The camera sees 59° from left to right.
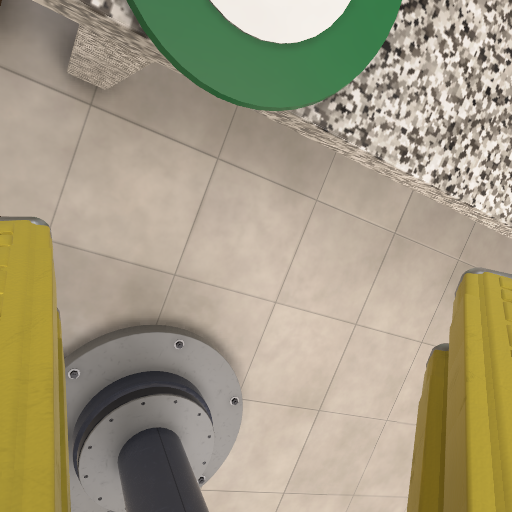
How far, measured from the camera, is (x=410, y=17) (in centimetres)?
29.8

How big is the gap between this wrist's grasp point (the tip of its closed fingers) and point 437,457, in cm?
6.7

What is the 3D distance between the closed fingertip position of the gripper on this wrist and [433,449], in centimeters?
6.6

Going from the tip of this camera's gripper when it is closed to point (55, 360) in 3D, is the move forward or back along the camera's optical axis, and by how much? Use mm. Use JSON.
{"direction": "back", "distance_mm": 57}

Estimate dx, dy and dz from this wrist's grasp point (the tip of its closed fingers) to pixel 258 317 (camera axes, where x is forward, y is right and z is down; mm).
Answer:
(1089, 7, 154)

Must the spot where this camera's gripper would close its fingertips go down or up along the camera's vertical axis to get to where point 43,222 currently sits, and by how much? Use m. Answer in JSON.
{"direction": "up", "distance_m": 0.024}

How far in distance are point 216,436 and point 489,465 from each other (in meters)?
1.250

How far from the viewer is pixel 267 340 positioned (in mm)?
1267

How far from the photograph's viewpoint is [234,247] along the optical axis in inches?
45.26

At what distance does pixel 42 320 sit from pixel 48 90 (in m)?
0.948

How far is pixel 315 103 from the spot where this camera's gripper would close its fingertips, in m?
0.180

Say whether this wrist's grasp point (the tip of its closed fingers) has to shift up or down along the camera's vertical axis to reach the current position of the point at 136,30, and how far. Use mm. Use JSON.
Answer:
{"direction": "up", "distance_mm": 133}

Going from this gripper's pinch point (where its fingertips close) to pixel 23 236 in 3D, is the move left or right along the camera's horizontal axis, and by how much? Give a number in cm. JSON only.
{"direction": "left", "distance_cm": 6.1}

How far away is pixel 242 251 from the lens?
116.2 centimetres

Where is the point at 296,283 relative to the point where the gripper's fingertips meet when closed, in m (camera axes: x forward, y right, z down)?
(1.109, 0.114, 0.062)

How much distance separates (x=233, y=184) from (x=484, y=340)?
3.356 ft

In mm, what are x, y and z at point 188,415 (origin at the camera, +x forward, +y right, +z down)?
(1063, -160, 377)

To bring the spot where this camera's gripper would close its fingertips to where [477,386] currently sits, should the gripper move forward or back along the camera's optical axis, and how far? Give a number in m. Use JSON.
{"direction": "back", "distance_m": 0.055}

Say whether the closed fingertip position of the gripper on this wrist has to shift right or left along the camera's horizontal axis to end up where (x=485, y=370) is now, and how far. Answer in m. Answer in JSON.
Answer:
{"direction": "right", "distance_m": 0.049}

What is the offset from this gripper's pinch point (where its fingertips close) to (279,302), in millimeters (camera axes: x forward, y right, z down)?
(1103, 66, 115)
